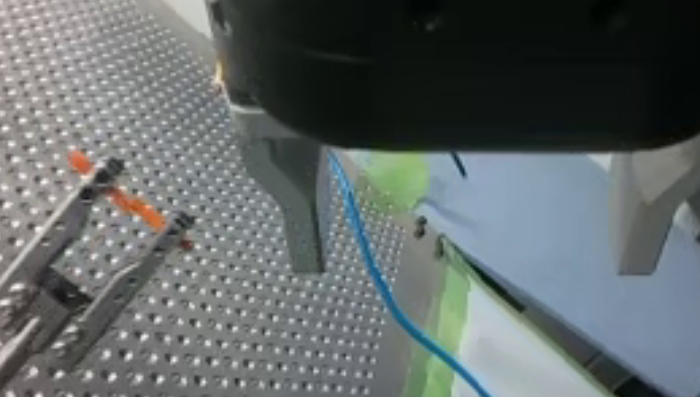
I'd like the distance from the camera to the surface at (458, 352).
71.1 centimeters.
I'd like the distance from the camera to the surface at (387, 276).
73.2 centimeters.
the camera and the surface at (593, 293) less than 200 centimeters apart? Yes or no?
Yes.
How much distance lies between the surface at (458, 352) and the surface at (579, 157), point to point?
71.4 centimeters.
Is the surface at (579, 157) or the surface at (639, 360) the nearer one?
The surface at (639, 360).
